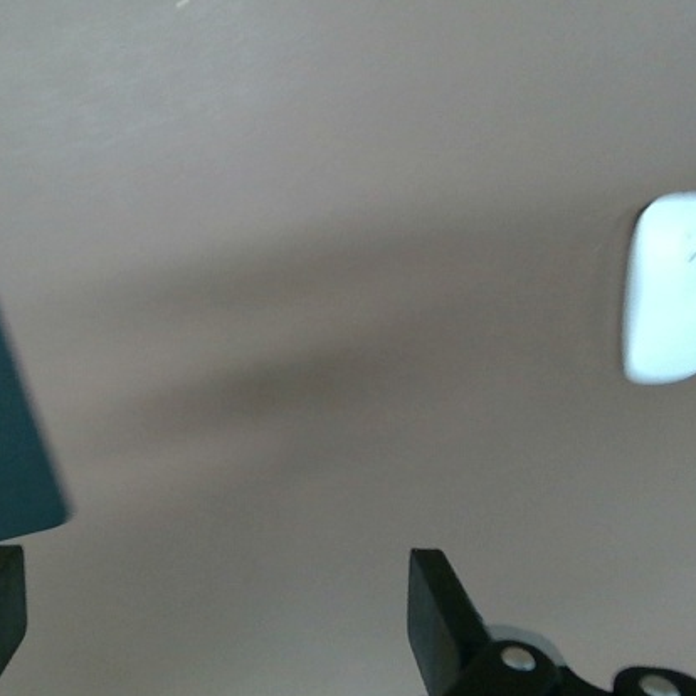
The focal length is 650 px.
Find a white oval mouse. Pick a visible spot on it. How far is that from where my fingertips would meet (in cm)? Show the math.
Where the fingertips would meet: pixel (218, 563), depth ≈ 16.4 cm
White oval mouse: pixel (681, 263), depth ≈ 37.3 cm
Ahead = object depth - fingertip depth = 37.3 - 16.4 = 20.9 cm
Right of the fingertips ≈ 25.4 cm
Down from the fingertips ≈ -9.3 cm
Distance = √(ahead² + right² + down²) = √(20.9² + 25.4² + (-9.3)²) = 34.2 cm
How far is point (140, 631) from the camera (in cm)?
43.3
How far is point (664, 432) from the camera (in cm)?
42.5
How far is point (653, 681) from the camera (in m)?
0.095
